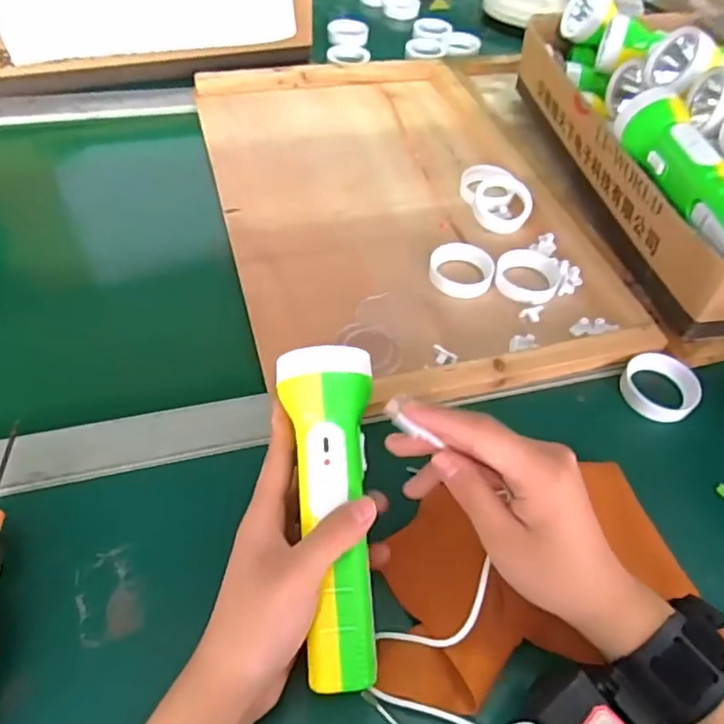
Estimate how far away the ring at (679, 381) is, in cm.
44.5
